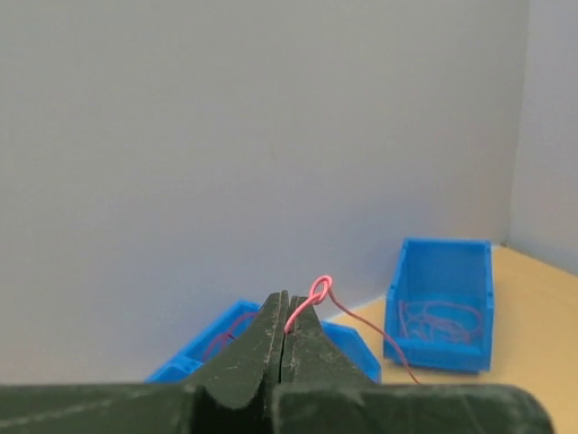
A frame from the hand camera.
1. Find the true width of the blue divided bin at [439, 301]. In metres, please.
Around 0.149 m across.
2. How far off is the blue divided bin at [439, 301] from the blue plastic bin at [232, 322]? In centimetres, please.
I get 38.4 cm.
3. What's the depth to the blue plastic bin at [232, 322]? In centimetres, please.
Estimated at 67.2 cm.
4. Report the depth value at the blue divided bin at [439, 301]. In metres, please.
It's roughly 0.816 m from the lens.
